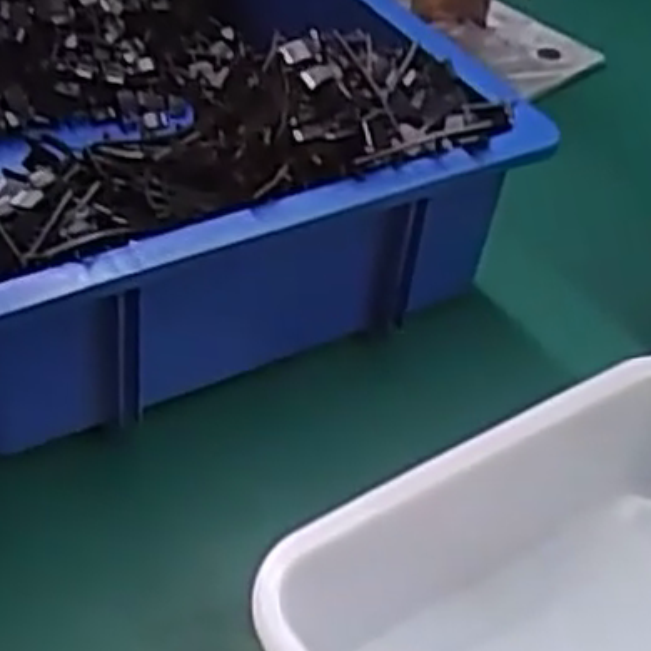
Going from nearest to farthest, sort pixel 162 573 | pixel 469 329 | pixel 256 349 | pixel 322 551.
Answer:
pixel 322 551, pixel 162 573, pixel 256 349, pixel 469 329

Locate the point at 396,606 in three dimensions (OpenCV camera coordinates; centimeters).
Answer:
(2.8, 11.2, 48.7)

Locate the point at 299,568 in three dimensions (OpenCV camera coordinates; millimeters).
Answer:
(-10, 91, 457)

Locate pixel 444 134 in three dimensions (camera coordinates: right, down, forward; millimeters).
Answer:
(56, -91, 573)

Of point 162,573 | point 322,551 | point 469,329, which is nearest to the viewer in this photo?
point 322,551

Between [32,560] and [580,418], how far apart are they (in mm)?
245

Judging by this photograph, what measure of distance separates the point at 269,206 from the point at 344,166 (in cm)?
4.4

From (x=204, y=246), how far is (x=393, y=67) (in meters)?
0.16

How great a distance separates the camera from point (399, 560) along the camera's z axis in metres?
0.49

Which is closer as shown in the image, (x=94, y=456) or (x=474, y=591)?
(x=474, y=591)

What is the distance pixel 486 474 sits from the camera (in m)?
0.51

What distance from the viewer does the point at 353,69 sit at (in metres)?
0.58

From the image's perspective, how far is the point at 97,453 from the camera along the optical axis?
0.56 metres

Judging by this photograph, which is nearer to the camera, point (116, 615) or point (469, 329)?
point (116, 615)

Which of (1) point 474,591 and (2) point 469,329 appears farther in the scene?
(2) point 469,329

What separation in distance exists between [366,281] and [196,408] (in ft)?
0.34

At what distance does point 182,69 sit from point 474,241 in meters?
0.24

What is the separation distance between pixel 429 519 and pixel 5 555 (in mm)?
182

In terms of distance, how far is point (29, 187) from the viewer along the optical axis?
54.2 centimetres

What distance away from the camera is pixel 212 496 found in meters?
0.56

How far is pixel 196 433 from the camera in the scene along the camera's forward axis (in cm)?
58.1

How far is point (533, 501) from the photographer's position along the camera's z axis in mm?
522

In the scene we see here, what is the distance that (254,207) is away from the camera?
526 millimetres
